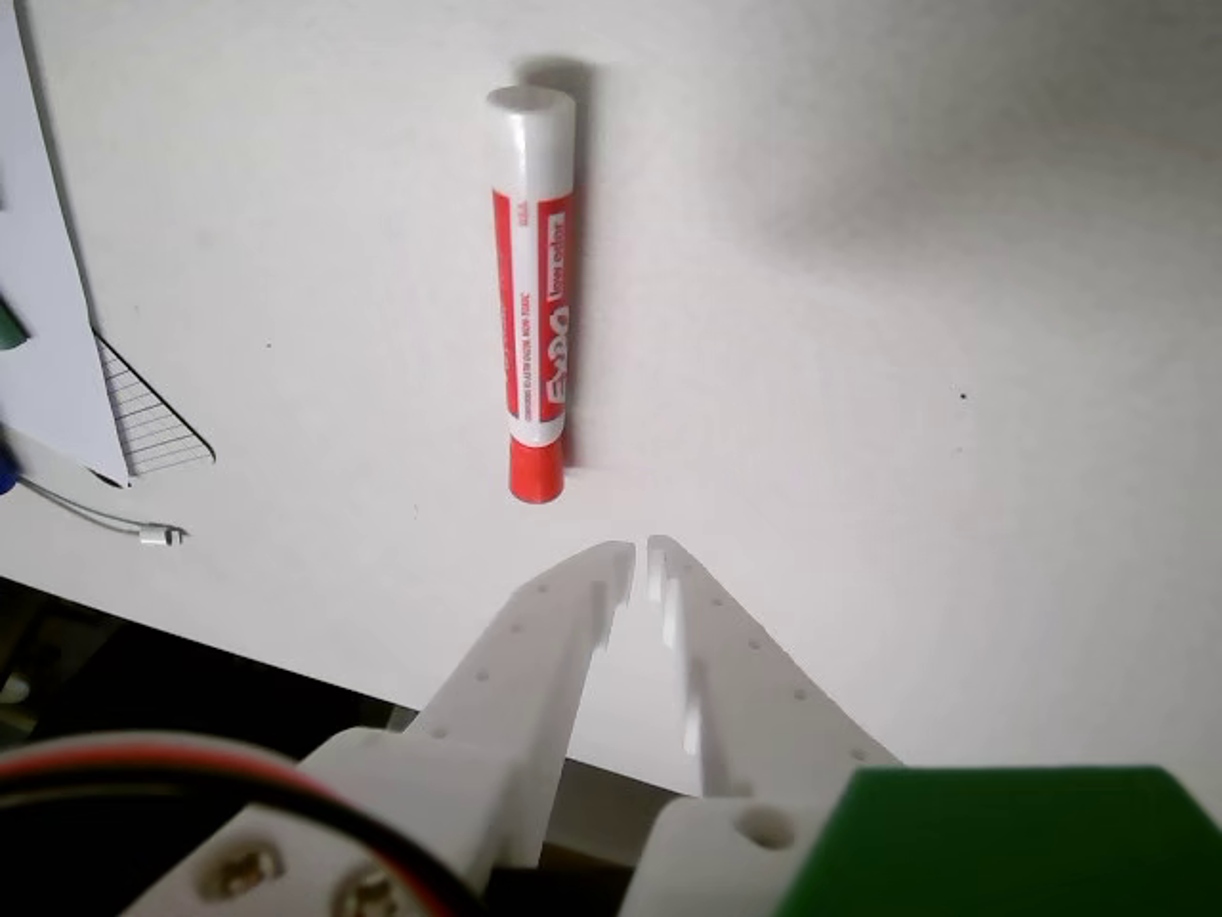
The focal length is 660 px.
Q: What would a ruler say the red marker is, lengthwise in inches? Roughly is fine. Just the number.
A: 5
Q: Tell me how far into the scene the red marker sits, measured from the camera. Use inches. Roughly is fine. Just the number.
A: 6
